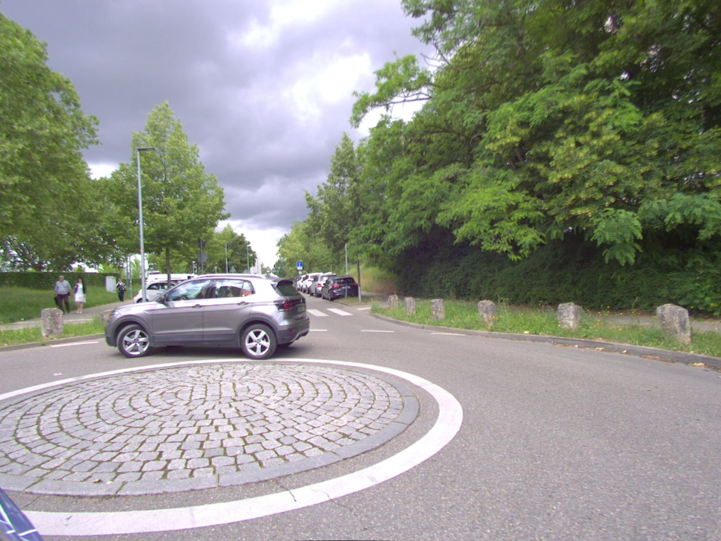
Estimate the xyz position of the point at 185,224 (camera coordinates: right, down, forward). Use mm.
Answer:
(-8120, -2090, 20671)

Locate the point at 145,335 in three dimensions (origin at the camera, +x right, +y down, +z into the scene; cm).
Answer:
(-417, 122, 861)

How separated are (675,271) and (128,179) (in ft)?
68.1

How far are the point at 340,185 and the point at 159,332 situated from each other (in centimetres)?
1678

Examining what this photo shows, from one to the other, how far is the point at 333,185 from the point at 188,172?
25.0 ft

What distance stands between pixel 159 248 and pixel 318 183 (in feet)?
27.8

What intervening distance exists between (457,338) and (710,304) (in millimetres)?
5985

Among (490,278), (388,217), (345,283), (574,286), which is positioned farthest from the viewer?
(345,283)

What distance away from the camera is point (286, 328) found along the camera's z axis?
8.17m

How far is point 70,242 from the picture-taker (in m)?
40.4

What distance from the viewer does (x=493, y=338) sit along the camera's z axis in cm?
1008

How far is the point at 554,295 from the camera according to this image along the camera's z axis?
14834mm

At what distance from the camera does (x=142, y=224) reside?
19.2 m

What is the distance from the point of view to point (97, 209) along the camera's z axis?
40.9 meters

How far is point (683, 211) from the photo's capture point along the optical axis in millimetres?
10531

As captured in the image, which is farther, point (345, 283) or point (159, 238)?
point (345, 283)

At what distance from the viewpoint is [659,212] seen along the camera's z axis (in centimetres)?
1034

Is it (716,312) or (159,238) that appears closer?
(716,312)

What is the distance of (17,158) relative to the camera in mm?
16291

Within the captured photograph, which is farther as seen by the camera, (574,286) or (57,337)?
(574,286)

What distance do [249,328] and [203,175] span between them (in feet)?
49.6

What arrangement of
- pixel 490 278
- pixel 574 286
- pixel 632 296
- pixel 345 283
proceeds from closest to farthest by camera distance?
1. pixel 632 296
2. pixel 574 286
3. pixel 490 278
4. pixel 345 283

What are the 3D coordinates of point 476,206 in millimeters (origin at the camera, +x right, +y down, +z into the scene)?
(3164, -1703, 12436)
